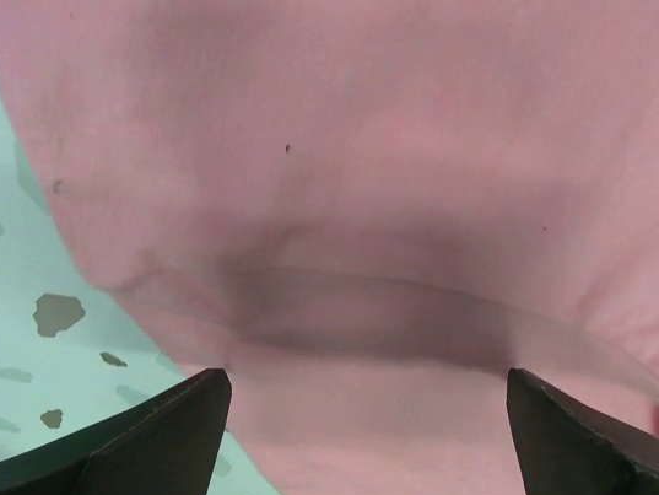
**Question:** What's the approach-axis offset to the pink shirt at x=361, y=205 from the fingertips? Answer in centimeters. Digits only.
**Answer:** 2.1

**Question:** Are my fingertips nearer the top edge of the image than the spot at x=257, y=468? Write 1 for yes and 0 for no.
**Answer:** 1

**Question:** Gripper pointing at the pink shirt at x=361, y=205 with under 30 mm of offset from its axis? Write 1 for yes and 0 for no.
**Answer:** 0

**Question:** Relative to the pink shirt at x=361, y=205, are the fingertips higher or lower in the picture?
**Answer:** lower

